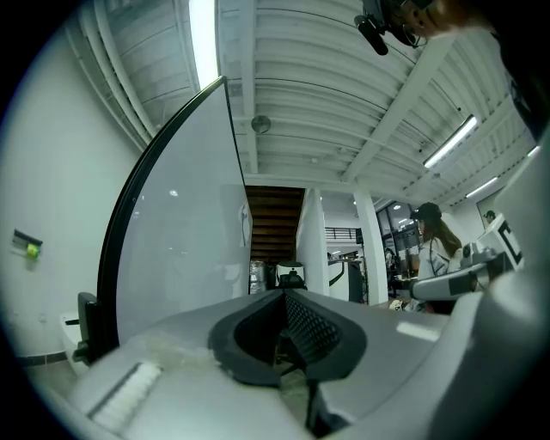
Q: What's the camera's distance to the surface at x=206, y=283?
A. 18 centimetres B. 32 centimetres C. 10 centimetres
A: B
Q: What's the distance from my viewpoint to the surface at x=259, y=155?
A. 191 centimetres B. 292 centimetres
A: A
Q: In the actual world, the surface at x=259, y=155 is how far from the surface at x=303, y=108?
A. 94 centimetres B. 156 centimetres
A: A
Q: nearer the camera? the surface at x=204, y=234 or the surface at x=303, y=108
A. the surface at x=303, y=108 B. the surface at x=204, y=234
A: B
